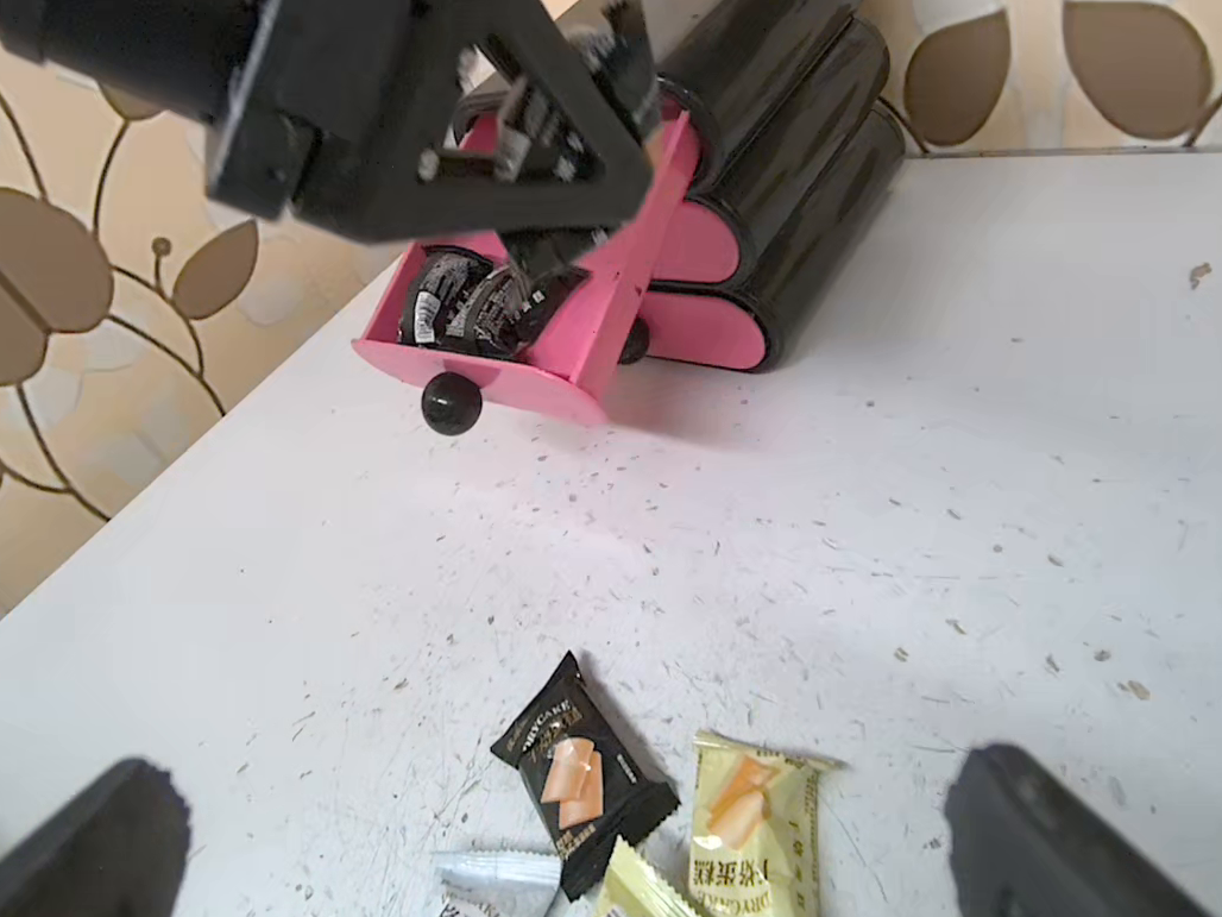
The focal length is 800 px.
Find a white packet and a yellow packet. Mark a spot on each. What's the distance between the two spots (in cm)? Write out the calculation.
White packet: pixel (496, 889), depth ≈ 31.0 cm
Yellow packet: pixel (757, 790), depth ≈ 28.8 cm
Difference in the image plane ≈ 10.7 cm
Depth difference = 31.0 - 28.8 = 2.2 cm
Straight-line distance = sqrt(difference in the image plane^2 + depth difference^2) = sqrt(10.7^2 + 2.2^2) = 10.9 cm
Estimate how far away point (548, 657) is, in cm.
39.5
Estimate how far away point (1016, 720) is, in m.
0.288
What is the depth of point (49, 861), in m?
0.080
